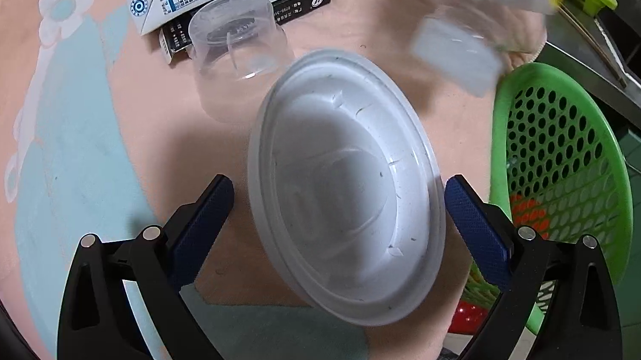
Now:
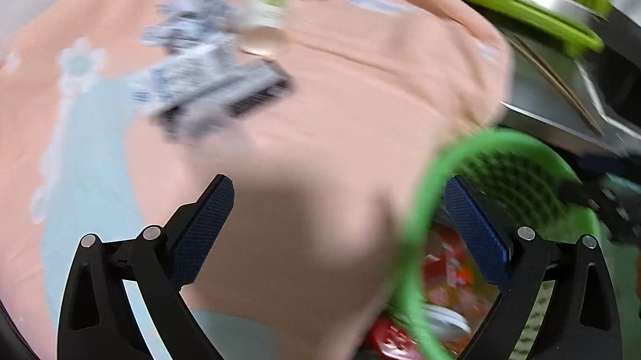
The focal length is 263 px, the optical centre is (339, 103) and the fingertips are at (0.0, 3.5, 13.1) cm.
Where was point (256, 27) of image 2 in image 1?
out of view
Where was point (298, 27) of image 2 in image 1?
out of view
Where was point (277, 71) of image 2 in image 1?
out of view
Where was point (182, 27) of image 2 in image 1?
out of view
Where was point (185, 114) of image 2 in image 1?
[199, 23]
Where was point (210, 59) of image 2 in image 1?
out of view
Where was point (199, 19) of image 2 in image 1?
out of view
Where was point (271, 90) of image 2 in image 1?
out of view
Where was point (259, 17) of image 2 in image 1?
out of view
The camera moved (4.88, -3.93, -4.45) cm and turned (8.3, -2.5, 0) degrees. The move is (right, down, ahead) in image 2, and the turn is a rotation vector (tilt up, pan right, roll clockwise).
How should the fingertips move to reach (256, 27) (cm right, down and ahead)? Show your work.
In image 1: out of view, so can't triangulate
Depth by eye ≈ 26.3 cm
Right of the camera ≈ -8.9 cm
Down from the camera ≈ -8.1 cm
Offset = (right, down, depth) - fingertips = (-8.9, -8.1, 26.3) - (0.0, 3.5, 13.1) = (-8.9, -11.6, 13.2) cm
Between the fingers? no
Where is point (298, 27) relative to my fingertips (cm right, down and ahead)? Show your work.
In image 1: out of view, so can't triangulate
Depth by eye ≈ 33.1 cm
Right of the camera ≈ -5.3 cm
Down from the camera ≈ -9.9 cm
Offset = (right, down, depth) - fingertips = (-5.3, -9.9, 33.1) - (0.0, 3.5, 13.1) = (-5.3, -13.4, 20.0) cm
Between the fingers? no
